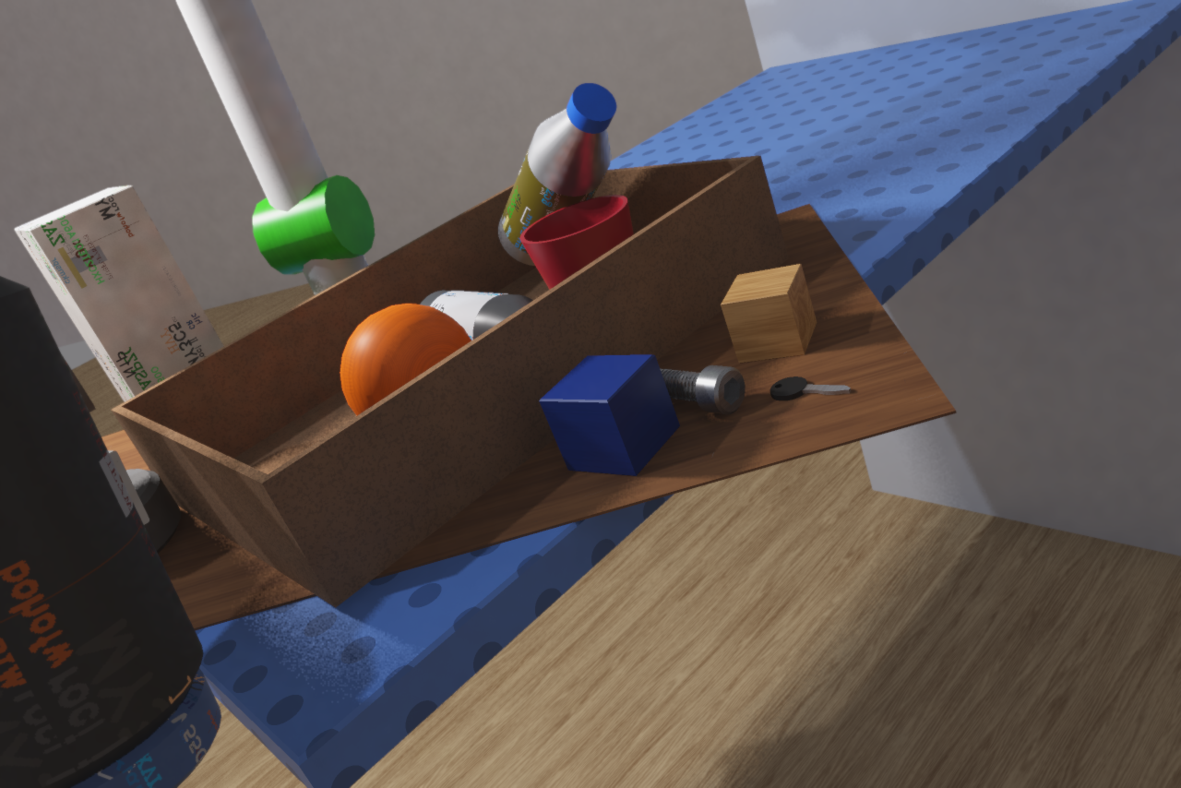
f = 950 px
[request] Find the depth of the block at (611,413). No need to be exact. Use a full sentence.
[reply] The range from the camera to the block at (611,413) is 455 mm.
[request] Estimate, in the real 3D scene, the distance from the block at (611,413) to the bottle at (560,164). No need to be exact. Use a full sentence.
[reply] The vector from the block at (611,413) to the bottle at (560,164) has a length of 244 mm.
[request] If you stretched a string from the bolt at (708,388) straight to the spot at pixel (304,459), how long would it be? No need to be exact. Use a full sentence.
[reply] As the crow flies, the bolt at (708,388) to the spot at pixel (304,459) is 201 mm.
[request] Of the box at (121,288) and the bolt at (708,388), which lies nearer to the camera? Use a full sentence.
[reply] For the box at (121,288) versus the bolt at (708,388), closer to the camera is the bolt.
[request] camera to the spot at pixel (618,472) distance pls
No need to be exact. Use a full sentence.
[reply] The spot at pixel (618,472) has a depth from the camera of 476 mm.
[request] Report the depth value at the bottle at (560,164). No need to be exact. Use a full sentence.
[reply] The estimated depth of the bottle at (560,164) from the camera is 635 mm.
